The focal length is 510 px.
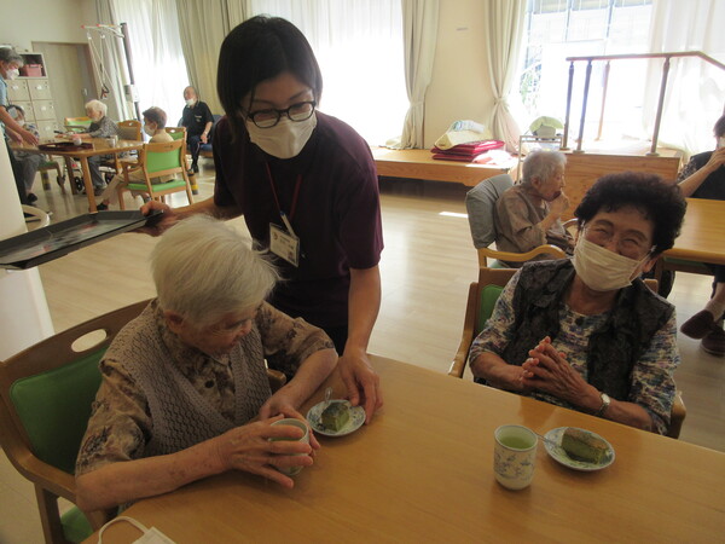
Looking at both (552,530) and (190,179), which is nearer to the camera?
(552,530)

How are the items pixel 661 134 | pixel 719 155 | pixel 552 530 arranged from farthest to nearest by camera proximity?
1. pixel 661 134
2. pixel 719 155
3. pixel 552 530

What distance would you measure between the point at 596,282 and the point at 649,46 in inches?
214

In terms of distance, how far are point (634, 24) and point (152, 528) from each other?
665 cm

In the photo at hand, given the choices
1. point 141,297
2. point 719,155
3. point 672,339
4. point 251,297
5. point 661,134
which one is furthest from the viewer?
point 661,134

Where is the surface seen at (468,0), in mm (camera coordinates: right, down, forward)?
(1356, -3479, 6492)

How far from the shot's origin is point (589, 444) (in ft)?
3.24

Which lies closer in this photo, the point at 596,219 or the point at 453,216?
the point at 596,219

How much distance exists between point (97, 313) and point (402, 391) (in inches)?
120

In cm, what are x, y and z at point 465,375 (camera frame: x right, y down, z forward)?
(56, 56, 276)

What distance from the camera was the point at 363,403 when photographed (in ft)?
3.87

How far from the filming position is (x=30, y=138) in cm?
584

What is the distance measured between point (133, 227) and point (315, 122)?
64 cm

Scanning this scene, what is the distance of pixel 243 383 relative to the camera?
47.4 inches

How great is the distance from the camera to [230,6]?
8.66m

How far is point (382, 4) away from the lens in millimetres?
7086

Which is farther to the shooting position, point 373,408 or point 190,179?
point 190,179

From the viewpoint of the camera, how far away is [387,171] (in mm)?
6715

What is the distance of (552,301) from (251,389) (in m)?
0.87

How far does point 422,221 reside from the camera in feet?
18.4

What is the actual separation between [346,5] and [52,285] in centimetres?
570

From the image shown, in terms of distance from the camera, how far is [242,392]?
3.94ft

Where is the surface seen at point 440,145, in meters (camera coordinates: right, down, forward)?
(1.01, -1.63, 6.54)
